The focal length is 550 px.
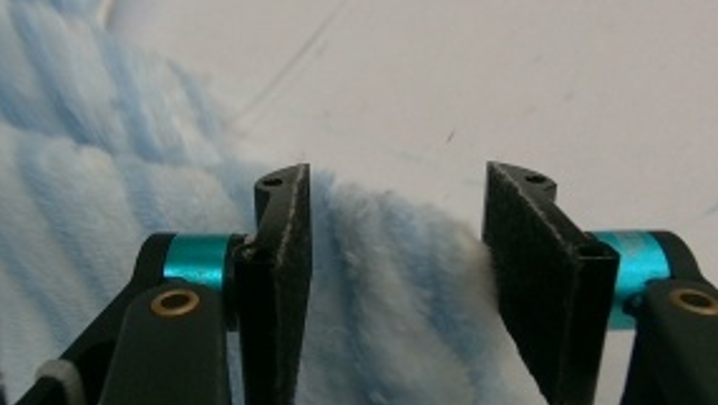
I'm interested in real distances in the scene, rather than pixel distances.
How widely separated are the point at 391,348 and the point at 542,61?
123 millimetres

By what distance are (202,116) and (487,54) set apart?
95 mm

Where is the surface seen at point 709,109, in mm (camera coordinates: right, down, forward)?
(104, -28, 165)

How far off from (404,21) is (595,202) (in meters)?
0.092

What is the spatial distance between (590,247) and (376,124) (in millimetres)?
101

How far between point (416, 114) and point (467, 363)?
9.0 centimetres

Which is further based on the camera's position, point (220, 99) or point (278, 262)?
point (220, 99)

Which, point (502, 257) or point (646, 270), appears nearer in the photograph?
point (646, 270)

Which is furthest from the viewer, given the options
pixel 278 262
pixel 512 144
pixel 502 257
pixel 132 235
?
pixel 512 144

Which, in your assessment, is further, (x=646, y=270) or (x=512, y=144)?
(x=512, y=144)

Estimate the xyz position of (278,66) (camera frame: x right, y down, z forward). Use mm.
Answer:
(-27, -46, 182)

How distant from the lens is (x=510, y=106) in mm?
168

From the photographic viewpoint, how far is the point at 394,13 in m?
0.197

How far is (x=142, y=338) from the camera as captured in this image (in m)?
0.060

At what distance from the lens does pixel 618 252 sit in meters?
0.072

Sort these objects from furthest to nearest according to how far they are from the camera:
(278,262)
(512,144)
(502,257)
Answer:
(512,144)
(502,257)
(278,262)

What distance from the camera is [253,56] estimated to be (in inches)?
7.31

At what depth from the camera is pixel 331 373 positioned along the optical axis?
97 millimetres

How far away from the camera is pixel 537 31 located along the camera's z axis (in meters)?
0.188

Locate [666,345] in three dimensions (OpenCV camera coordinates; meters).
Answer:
(0.034, 0.016, 0.062)

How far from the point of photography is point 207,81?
0.179 metres

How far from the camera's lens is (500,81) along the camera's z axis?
0.175m

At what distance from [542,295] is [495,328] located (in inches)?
0.83
